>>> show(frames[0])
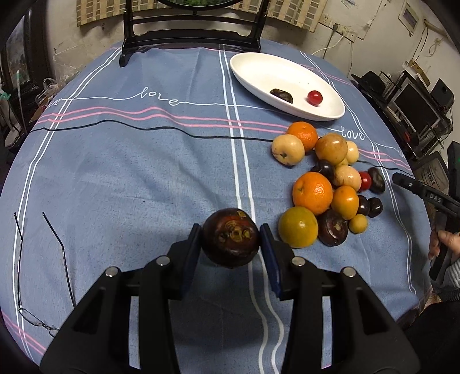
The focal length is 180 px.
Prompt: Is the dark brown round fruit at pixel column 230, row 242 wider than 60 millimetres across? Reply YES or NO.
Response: NO

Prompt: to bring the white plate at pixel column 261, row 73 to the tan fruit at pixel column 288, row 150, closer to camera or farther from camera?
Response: Closer

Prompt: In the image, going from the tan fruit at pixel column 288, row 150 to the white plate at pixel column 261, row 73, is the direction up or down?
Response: Up

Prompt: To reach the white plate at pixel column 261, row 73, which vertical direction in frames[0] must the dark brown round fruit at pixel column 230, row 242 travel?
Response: Up

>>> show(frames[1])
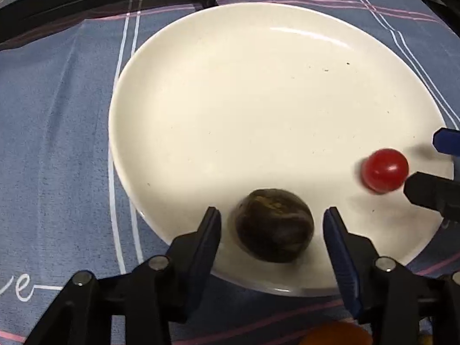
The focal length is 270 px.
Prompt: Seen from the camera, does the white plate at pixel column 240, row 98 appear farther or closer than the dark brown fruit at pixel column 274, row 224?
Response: Farther

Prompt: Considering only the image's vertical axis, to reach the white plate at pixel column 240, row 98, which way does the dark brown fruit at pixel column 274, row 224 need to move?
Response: Up

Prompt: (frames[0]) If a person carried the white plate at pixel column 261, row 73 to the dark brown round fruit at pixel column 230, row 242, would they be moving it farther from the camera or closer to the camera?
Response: Closer

